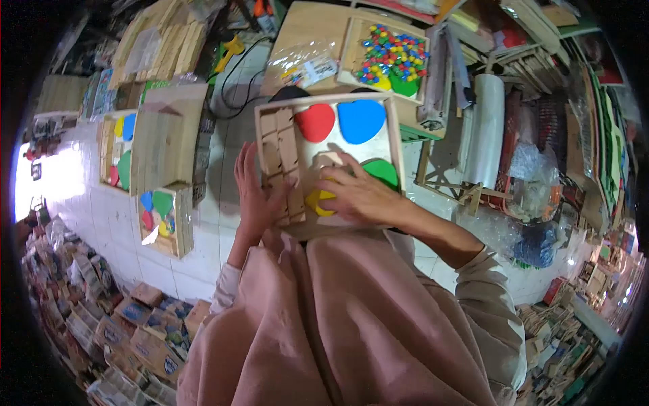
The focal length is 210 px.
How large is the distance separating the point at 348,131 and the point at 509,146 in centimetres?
81.0

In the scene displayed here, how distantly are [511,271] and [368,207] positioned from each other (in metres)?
1.690

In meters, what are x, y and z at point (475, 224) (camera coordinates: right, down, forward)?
(0.733, 0.101, 0.894)

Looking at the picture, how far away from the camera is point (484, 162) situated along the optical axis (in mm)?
625

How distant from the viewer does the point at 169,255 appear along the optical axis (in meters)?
0.613

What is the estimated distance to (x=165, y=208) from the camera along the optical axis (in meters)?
0.583

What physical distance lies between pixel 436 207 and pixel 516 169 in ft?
1.572

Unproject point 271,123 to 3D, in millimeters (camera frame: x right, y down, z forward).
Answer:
(-114, -148, 347)

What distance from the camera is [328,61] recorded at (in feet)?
1.683

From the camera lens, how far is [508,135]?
2.181ft

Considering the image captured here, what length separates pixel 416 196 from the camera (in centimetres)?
100.3

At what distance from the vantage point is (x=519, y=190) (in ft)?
2.141

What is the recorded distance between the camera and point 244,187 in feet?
1.059

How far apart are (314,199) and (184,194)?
0.563 meters

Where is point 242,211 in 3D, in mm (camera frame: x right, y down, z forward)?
(-156, 11, 330)

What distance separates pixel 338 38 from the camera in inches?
20.02

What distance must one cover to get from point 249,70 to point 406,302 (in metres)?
1.062

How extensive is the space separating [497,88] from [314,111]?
76.4 cm
